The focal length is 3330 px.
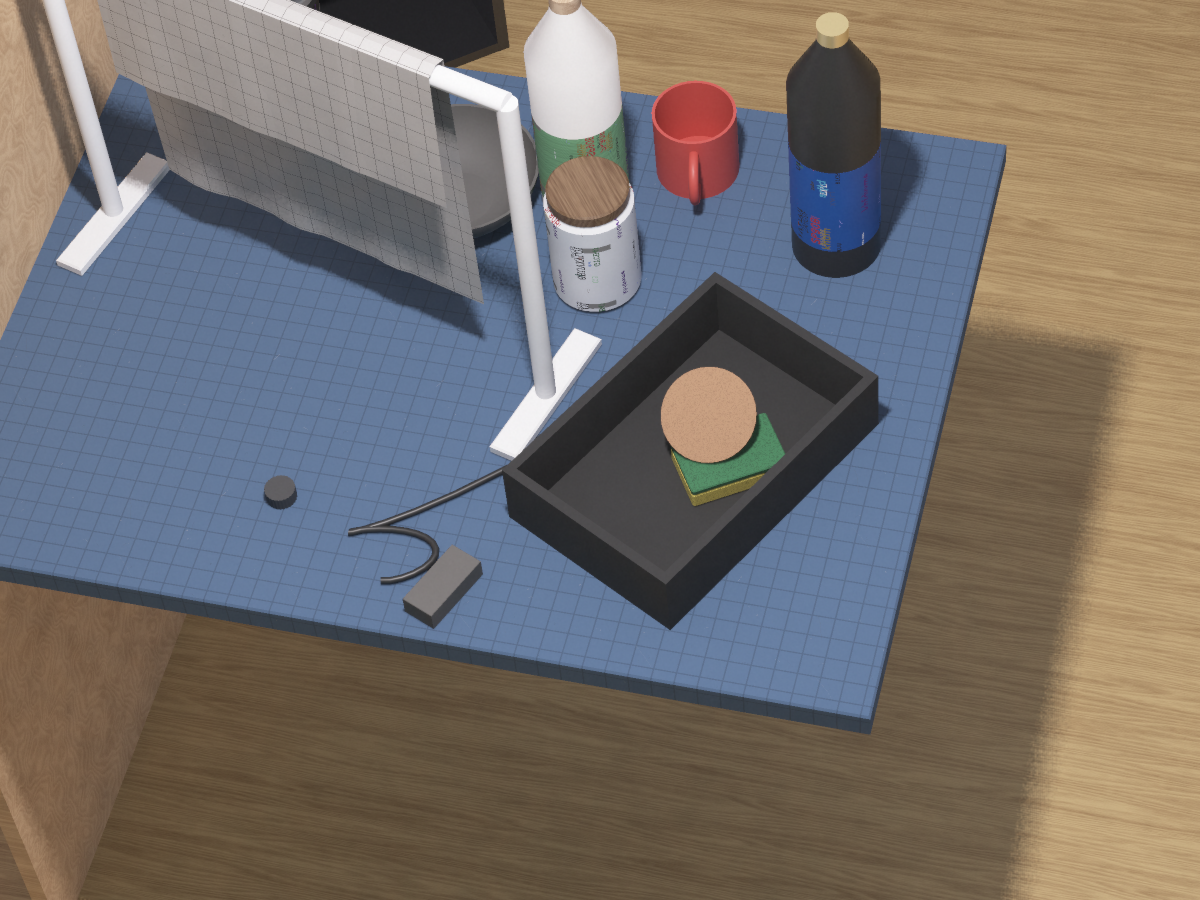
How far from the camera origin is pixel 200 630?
3.98 meters

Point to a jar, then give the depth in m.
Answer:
(592, 234), 3.153 m

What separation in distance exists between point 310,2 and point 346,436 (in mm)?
1379

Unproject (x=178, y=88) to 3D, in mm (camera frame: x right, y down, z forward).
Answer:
(-391, -335, 3090)

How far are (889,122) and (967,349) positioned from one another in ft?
1.28

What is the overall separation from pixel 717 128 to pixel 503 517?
50.1cm

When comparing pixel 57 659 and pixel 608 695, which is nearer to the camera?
pixel 57 659

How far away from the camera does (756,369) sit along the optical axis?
10.480ft

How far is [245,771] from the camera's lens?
3.86m

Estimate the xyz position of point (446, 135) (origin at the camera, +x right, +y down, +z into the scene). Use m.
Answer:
(-0.137, -0.280, 2.968)

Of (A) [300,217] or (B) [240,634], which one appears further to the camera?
(B) [240,634]

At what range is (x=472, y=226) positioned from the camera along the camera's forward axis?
3.32 meters

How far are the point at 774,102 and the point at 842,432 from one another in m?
1.39

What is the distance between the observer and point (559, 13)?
3.08m

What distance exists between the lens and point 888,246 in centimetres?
327.7

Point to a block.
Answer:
[442, 586]

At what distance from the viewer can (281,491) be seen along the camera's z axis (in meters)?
3.13

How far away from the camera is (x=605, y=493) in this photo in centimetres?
312.0

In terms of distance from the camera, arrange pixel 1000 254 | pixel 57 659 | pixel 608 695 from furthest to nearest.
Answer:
pixel 1000 254, pixel 608 695, pixel 57 659
